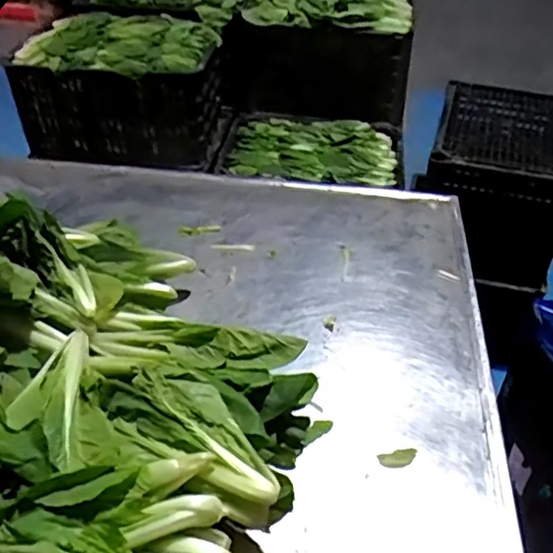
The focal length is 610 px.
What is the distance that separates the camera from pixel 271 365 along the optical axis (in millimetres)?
522

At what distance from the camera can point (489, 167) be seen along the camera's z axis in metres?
1.183

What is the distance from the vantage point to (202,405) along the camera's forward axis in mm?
454

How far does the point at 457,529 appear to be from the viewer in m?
0.454

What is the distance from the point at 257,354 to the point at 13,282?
0.209 m

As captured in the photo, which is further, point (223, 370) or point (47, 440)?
point (223, 370)

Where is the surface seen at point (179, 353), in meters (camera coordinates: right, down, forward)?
(-0.084, 0.067, 0.530)

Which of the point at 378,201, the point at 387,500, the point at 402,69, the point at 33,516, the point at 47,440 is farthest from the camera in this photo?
the point at 402,69

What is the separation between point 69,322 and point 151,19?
119.6cm

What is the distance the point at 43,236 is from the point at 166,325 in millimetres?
141

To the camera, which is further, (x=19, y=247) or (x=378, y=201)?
(x=378, y=201)

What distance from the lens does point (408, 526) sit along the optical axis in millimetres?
453

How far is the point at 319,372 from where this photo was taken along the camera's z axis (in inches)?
22.05

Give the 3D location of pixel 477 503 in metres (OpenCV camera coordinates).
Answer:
(0.155, 0.175, 0.470)

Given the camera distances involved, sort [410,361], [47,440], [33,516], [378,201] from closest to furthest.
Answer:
[33,516] < [47,440] < [410,361] < [378,201]

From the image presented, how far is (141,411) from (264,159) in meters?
1.084

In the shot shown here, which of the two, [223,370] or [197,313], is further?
[197,313]

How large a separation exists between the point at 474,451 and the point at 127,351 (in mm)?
302

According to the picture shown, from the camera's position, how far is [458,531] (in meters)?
0.454

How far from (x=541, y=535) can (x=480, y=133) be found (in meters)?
0.752

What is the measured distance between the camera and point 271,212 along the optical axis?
75.0 centimetres

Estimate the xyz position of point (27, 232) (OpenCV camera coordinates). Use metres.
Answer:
(-0.233, -0.041, 0.569)

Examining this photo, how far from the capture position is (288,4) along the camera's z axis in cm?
151.5
